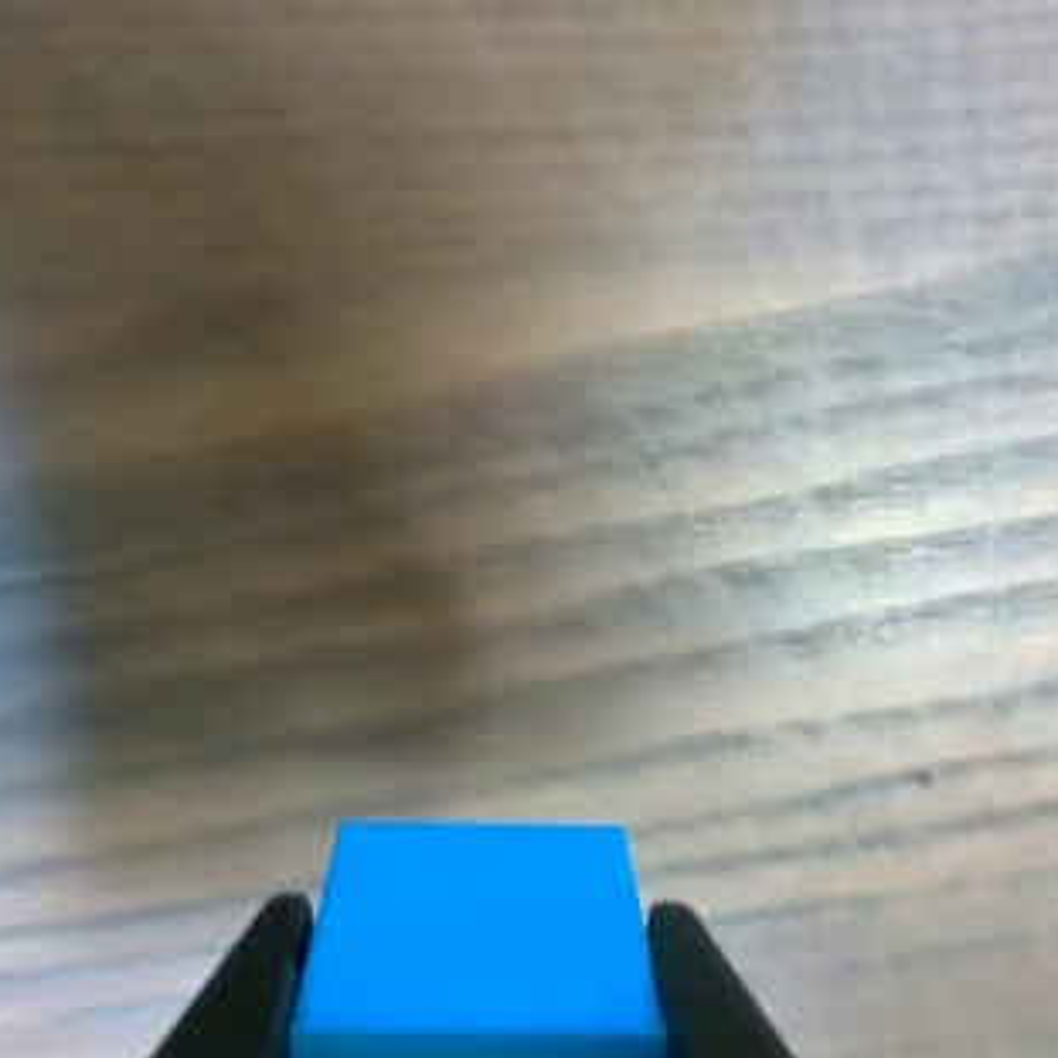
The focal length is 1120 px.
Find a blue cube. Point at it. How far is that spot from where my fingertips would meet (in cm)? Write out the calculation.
Where the fingertips would meet: at (474, 966), depth ≈ 9.9 cm
Blue cube: at (481, 1032), depth ≈ 7.3 cm
Ahead = object depth - fingertip depth = 7.3 - 9.9 = -2.6 cm
Right of the fingertips ≈ 0.0 cm
Down from the fingertips ≈ -0.4 cm
Distance = √(ahead² + right² + down²) = √((-2.6)² + 0.0² + (-0.4)²) = 2.6 cm
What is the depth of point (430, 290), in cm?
10.8
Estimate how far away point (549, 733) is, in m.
0.128
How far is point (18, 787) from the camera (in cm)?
12.6
